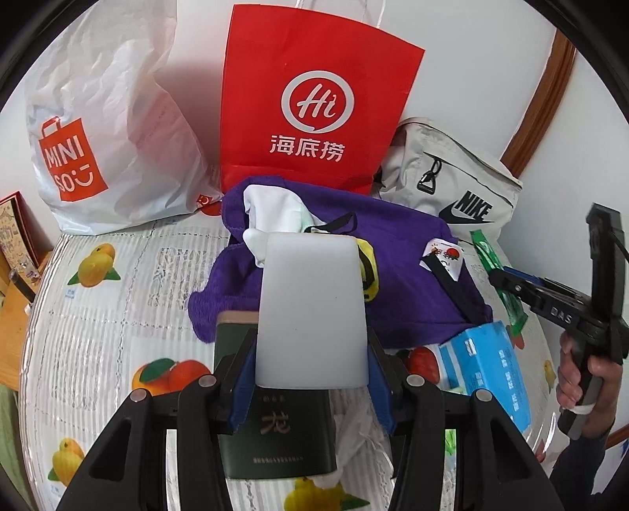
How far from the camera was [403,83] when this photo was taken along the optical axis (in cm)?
21.1

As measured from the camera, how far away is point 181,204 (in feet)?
0.86

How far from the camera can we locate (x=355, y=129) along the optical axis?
0.863ft

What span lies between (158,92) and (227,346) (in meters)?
0.25

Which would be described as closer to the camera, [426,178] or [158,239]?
[158,239]

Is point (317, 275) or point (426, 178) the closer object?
point (317, 275)

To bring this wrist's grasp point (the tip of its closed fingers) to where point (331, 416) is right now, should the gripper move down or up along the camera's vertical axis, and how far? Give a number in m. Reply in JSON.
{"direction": "down", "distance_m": 0.062}

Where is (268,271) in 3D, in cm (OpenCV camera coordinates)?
(-2.0, -0.1, 11.6)

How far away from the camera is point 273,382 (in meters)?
0.10

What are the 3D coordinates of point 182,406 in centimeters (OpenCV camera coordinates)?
(-4.1, 4.3, 6.2)

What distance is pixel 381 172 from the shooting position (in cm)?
38.5

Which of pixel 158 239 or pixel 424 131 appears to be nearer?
pixel 158 239

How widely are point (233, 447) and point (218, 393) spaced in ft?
0.25

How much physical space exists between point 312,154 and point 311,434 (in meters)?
0.30

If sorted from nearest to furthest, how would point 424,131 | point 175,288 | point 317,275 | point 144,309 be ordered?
point 317,275
point 144,309
point 175,288
point 424,131

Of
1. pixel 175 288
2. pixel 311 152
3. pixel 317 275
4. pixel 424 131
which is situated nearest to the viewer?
pixel 317 275

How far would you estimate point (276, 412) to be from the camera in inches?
5.20

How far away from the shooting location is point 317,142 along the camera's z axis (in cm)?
27.7

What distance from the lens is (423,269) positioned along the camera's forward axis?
329mm

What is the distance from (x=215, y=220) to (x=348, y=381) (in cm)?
26.8

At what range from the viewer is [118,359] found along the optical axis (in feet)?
0.55

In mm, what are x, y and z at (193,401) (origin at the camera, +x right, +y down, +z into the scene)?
(-38, 42, 65)

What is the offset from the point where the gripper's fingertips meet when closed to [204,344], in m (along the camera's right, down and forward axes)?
(-0.099, 0.032, 0.074)

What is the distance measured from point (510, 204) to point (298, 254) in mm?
514

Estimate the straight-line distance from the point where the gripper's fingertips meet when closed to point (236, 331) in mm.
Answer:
58

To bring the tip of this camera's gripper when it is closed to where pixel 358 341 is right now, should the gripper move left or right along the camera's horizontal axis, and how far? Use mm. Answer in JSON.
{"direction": "right", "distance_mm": 23}

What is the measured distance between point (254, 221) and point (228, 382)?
20.1 cm
